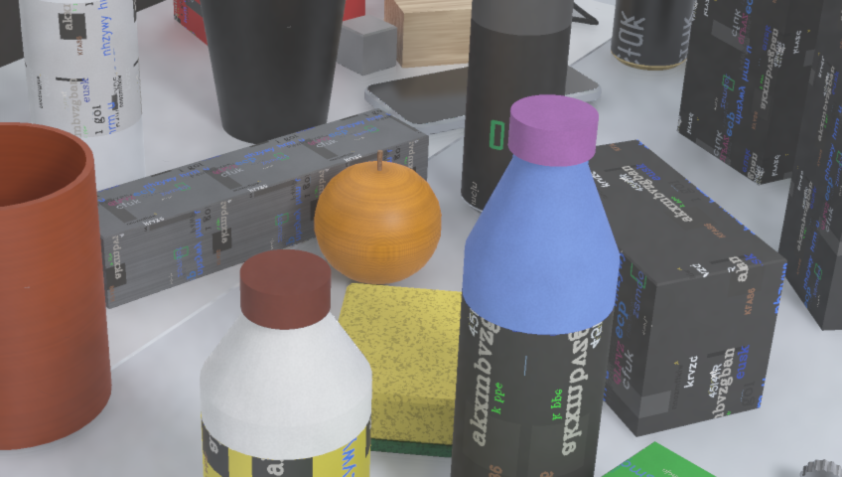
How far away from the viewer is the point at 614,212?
2.121 ft

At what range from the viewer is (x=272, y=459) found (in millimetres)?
480

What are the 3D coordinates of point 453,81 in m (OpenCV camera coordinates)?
(0.021, -0.101, 0.940)

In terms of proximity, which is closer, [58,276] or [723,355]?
[58,276]

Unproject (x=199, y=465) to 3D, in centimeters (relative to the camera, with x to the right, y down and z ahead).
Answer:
(-9.2, 9.4, 60.3)

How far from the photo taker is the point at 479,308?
51.3 centimetres

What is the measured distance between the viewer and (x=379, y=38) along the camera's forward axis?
95.9cm

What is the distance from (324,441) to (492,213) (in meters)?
0.098

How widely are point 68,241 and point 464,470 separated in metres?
0.180

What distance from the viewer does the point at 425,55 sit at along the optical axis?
978 mm

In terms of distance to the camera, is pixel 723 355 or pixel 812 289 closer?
pixel 723 355

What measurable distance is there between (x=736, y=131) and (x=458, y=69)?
0.646 feet

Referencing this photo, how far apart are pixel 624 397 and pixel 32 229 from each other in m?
0.260

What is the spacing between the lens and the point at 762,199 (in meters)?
0.834

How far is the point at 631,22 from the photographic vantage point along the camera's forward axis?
982mm

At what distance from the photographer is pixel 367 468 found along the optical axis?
1.674 ft
